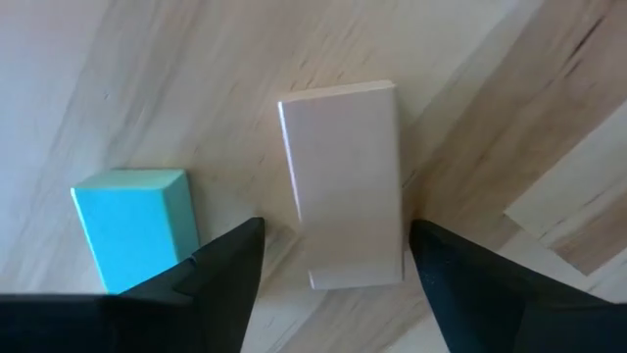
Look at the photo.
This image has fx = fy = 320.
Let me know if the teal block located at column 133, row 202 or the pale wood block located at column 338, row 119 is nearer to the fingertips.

the pale wood block

